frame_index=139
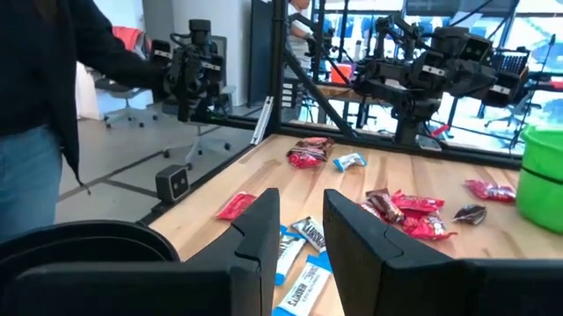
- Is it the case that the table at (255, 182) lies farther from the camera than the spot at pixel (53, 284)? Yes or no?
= yes
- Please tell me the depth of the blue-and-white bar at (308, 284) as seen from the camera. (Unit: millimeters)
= 304
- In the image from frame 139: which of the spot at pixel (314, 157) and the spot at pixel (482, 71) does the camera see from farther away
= spot at pixel (314, 157)
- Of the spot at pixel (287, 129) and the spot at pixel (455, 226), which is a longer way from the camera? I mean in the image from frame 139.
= spot at pixel (287, 129)
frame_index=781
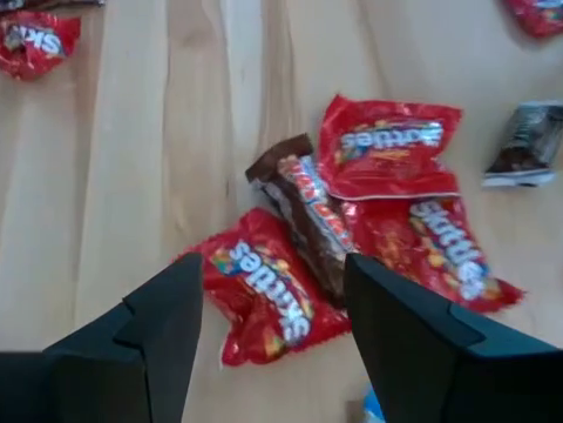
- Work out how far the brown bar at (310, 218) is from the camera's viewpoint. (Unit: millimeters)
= 189
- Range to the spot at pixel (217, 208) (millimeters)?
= 213
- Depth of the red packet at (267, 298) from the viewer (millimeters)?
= 176
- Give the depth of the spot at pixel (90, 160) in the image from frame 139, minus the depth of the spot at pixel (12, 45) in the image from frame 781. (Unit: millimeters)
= 2456
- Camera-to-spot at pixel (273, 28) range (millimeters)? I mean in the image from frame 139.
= 735
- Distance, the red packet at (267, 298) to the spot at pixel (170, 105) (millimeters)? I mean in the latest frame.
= 139
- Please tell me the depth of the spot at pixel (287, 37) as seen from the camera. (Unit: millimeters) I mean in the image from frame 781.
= 263
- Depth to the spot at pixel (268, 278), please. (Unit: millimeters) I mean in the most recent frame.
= 178
